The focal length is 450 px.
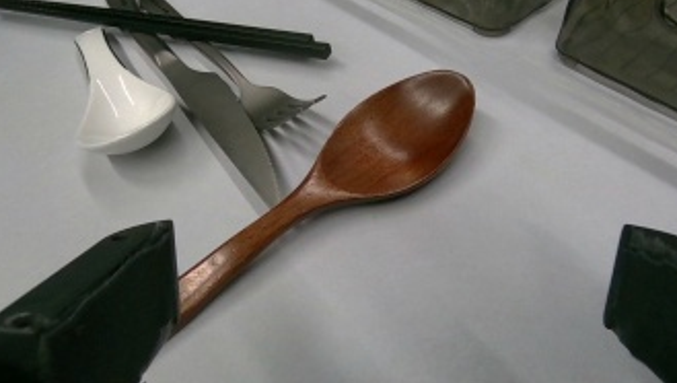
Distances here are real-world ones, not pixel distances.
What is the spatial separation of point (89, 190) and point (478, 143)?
158mm

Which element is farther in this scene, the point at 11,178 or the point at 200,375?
the point at 11,178

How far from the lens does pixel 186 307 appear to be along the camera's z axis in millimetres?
140

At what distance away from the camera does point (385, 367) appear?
0.411ft

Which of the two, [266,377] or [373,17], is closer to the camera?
[266,377]

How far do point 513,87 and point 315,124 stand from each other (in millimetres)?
86

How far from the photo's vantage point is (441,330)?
5.11 inches

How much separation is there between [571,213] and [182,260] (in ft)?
0.439

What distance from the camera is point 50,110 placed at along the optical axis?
0.733 ft

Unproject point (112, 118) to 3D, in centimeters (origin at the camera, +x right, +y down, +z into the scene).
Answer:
(-9.6, -3.1, 19.1)

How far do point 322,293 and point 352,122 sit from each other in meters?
0.065

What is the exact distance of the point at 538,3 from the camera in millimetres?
216

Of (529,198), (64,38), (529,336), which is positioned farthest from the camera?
(64,38)

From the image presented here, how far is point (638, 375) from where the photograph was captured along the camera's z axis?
0.115 m

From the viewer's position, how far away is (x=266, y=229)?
150 mm

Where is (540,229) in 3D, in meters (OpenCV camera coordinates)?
(0.067, 0.013, 0.146)

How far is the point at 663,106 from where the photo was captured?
171mm

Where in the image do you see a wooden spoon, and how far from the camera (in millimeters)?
[373,149], 163 millimeters
